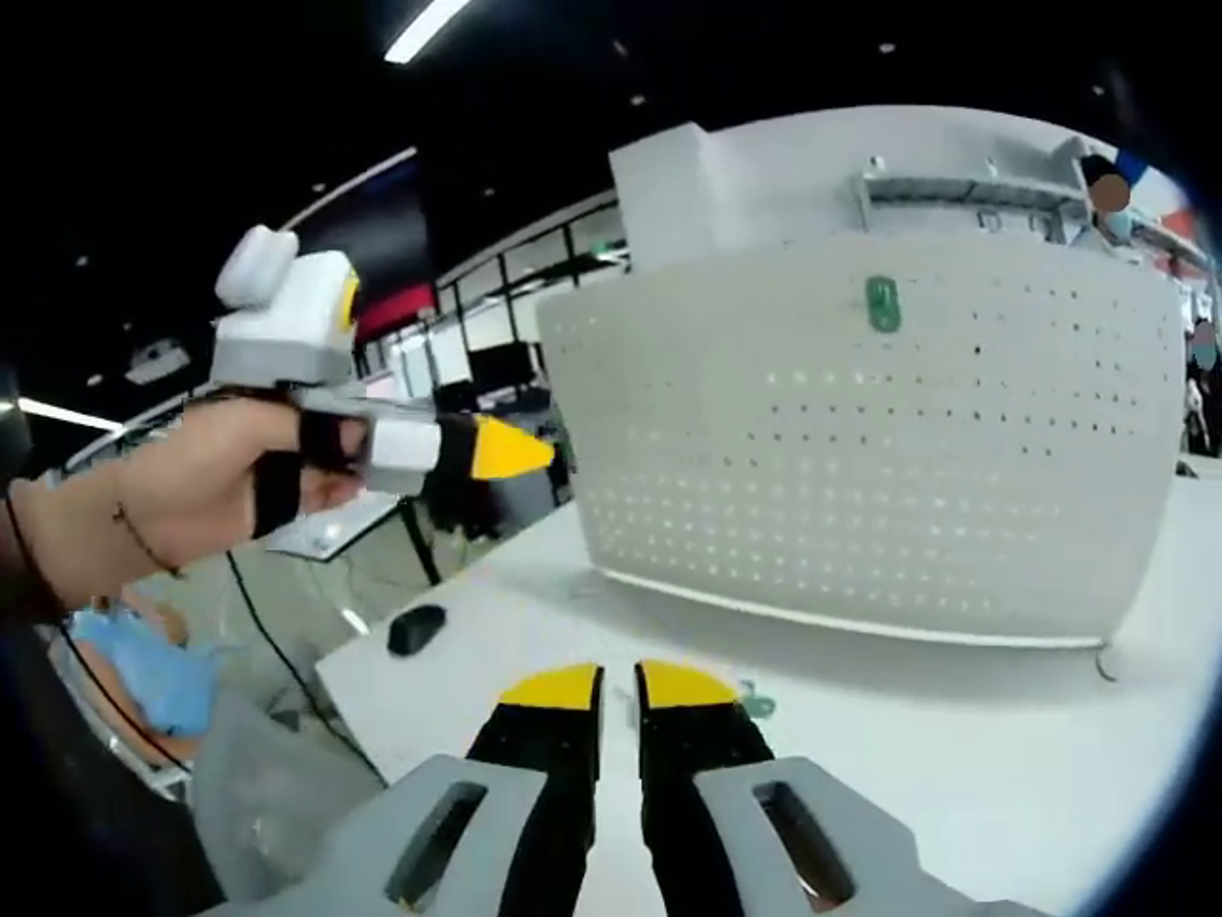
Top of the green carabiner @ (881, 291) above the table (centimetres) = 33.2
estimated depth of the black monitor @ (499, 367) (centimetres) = 295.2
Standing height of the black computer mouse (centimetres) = 2.8
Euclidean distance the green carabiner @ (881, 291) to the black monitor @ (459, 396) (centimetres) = 298.9
